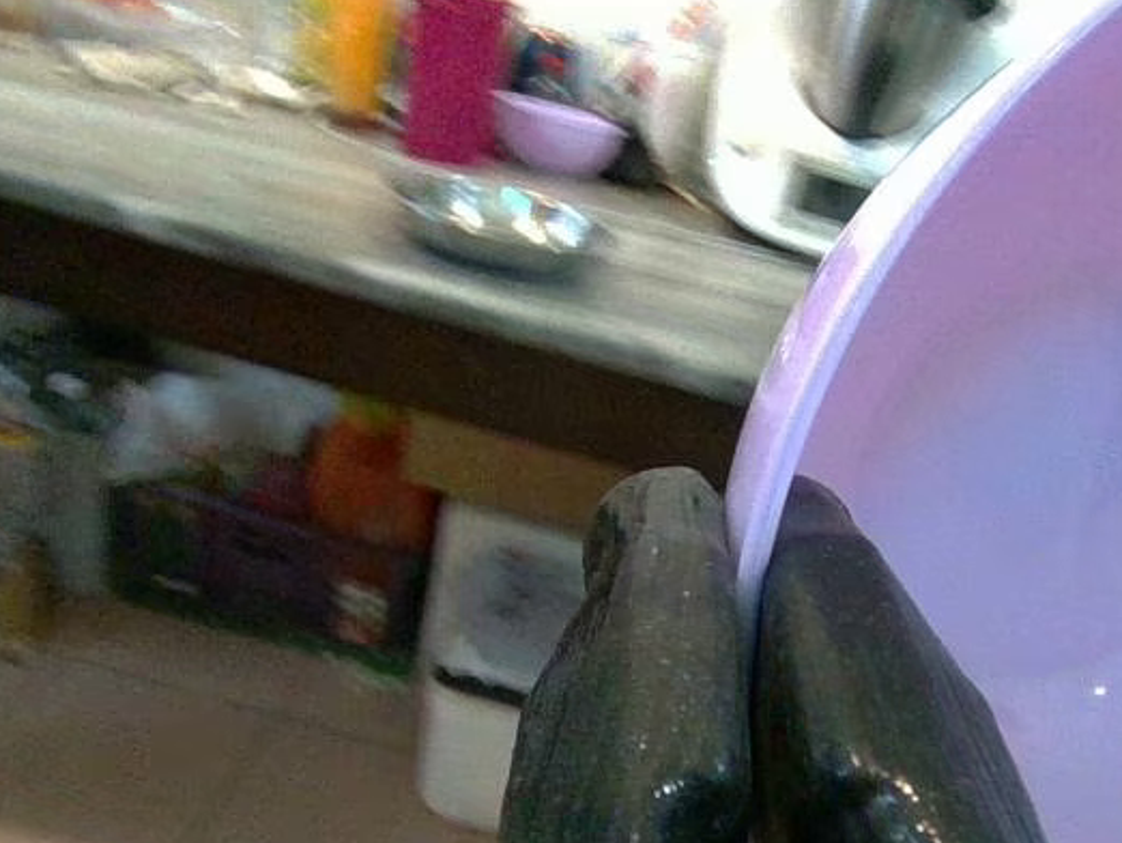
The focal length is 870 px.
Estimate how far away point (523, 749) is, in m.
0.062
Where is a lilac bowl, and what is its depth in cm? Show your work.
Location: (557, 138)
Edges: (546, 171), (562, 106)
Size in the image = √((562 - 546)² + (171 - 106)²) = 67 px
Physical size ≈ 6.9 cm
Distance = focal length × physical size / size in the image = 870 × 6.9 / 67 = 89.6 cm
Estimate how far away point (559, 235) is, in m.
0.637
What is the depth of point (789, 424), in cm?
7.5
